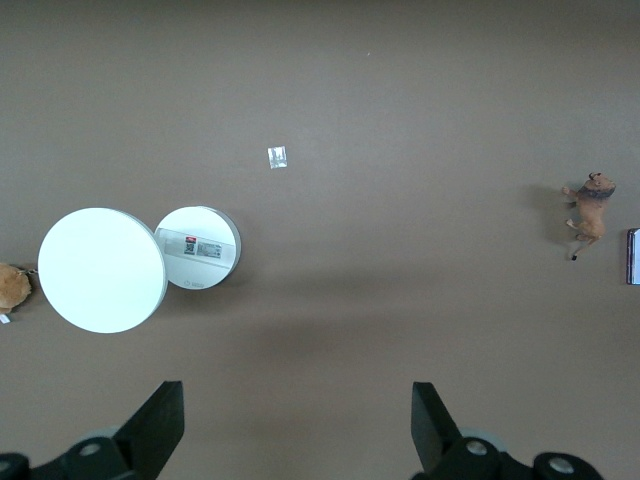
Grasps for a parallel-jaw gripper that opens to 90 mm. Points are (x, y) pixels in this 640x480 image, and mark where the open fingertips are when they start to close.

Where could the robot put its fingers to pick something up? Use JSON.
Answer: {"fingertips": [[567, 200], [608, 221]]}

